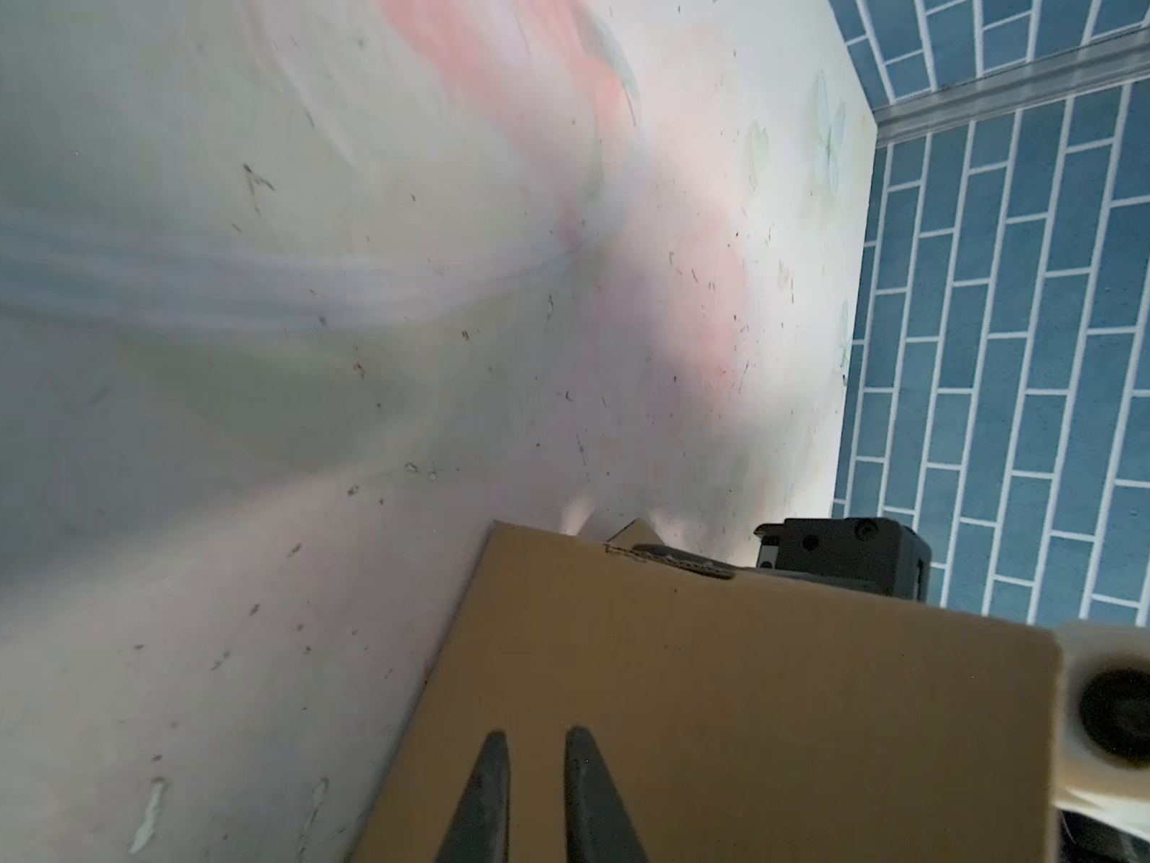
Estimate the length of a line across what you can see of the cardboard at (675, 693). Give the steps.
Physical size ≈ 16.1 cm
Opposite edges: (423, 693), (1056, 693)
Size in pixels = 1056 - 423 = 633 px
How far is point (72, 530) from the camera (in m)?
0.10
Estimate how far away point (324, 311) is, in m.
0.14
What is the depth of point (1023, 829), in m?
0.08
